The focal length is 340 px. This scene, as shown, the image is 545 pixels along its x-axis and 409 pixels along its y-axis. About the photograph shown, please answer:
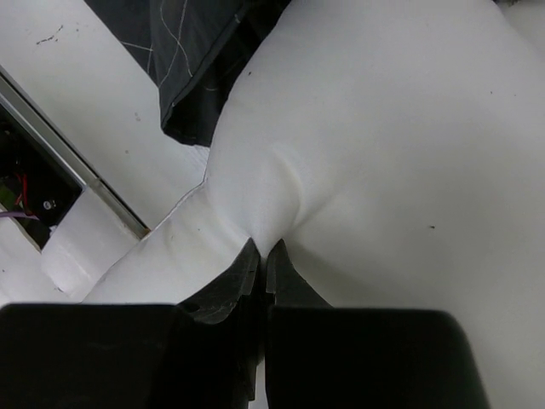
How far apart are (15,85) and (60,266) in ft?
0.706

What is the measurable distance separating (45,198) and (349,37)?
0.384m

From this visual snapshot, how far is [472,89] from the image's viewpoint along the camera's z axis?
0.169 m

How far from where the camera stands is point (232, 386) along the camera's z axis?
0.065m

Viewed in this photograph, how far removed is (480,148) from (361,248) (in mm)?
82

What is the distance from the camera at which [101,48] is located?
33.0 cm

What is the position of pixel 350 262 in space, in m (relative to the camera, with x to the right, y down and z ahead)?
(0.036, 0.031, 0.172)

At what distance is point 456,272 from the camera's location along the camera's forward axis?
187mm

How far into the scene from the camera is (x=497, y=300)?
191 mm

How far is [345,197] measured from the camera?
0.555 feet

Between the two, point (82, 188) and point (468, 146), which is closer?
point (468, 146)

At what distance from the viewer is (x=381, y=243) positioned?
17.5cm

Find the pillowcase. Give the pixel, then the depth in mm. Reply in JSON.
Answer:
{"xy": [196, 51], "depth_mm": 216}

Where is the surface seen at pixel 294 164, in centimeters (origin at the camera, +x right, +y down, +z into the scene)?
(0.7, -1.8, 16.3)

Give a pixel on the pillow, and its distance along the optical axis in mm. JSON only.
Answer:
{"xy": [383, 128], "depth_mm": 168}

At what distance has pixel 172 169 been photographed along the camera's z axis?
0.345 metres

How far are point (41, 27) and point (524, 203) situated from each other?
1.477ft

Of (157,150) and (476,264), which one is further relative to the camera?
(157,150)
